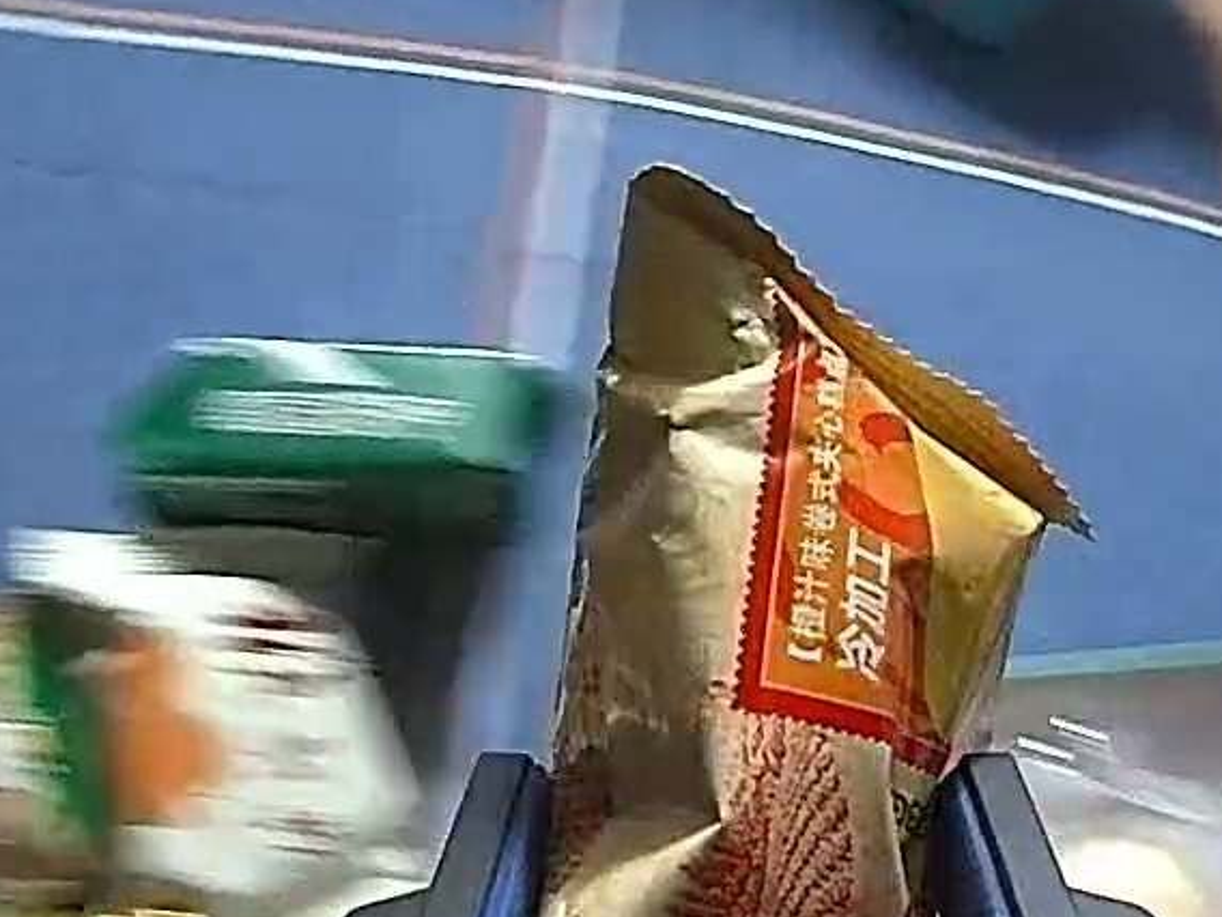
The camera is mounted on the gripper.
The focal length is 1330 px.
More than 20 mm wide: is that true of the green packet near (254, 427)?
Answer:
Yes.
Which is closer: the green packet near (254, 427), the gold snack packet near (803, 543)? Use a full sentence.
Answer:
In the comparison between the green packet near (254, 427) and the gold snack packet near (803, 543), the closer to the camera is the gold snack packet.
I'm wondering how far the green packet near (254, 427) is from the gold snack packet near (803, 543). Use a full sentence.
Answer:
The straight-line distance between the gold snack packet near (803, 543) and the green packet near (254, 427) is 138 mm.
